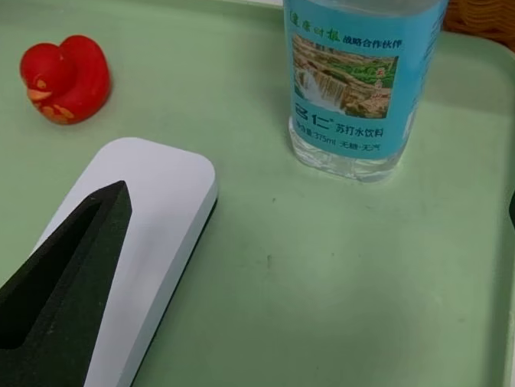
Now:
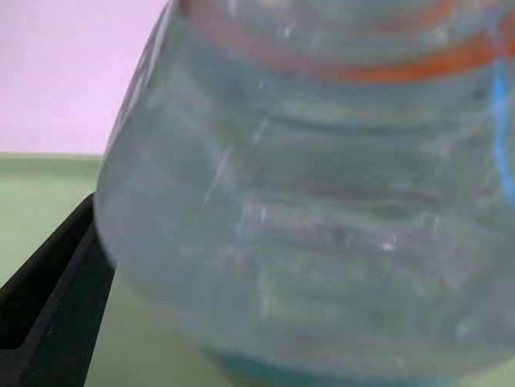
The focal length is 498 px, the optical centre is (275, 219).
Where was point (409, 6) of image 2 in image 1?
out of view
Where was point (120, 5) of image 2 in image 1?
out of view
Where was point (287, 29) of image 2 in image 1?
out of view
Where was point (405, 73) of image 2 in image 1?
out of view
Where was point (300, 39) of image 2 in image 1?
out of view
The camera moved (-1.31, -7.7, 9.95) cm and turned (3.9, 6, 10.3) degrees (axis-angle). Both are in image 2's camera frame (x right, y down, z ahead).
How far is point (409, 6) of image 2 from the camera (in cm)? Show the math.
Match in image 1: out of view, so can't triangulate
Estimated depth ≈ 22.0 cm
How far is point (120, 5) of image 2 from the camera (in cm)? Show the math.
Match in image 1: out of view, so can't triangulate
Estimated depth ≈ 27.7 cm
